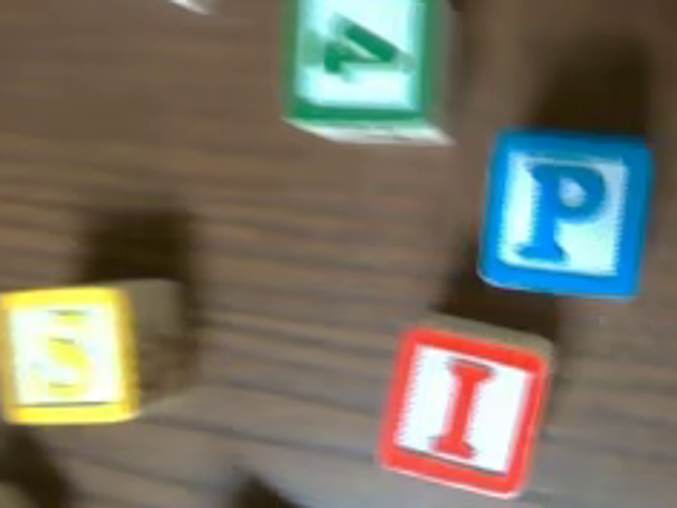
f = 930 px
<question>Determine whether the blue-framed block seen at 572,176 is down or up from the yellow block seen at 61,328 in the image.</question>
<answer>up</answer>
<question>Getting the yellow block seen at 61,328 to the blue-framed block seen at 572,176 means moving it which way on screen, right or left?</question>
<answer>right</answer>
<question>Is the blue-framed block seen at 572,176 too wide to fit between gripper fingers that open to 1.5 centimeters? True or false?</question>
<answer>true</answer>
